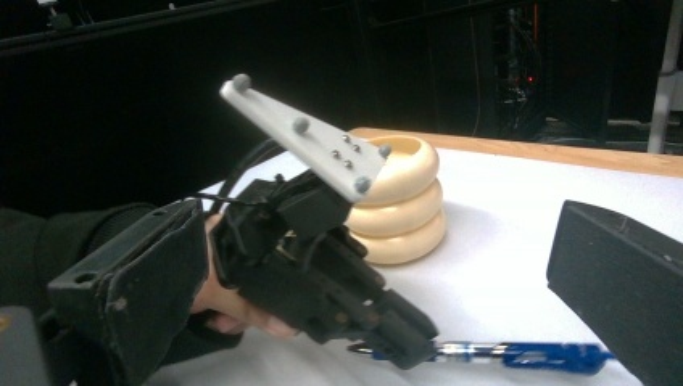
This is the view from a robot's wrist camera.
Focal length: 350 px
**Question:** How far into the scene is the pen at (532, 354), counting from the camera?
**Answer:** About 190 millimeters from the camera.

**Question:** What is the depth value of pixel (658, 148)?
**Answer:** I'd say 1395 millimeters.

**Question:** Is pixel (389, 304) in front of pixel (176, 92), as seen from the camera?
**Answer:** yes

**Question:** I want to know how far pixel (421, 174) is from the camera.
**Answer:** Roughly 293 millimeters.

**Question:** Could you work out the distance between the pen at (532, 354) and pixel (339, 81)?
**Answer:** Straight line: 1225 millimeters.

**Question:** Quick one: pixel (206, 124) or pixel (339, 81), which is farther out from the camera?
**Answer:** Pixel (339, 81) is farther.

